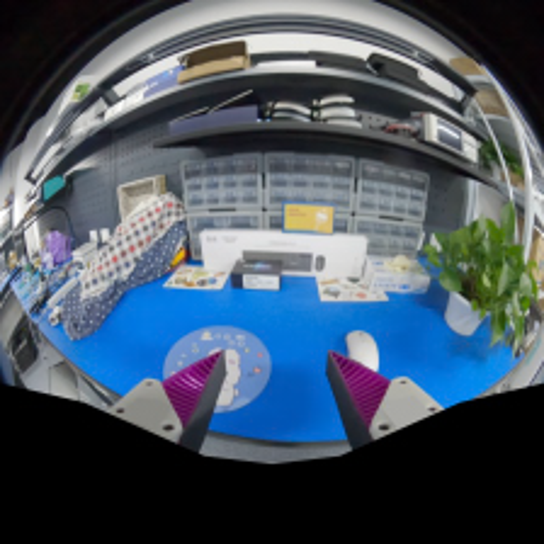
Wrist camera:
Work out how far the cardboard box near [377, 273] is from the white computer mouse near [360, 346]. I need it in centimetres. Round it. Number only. 28
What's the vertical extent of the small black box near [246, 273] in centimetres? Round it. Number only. 5
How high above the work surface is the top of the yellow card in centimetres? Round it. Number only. 22
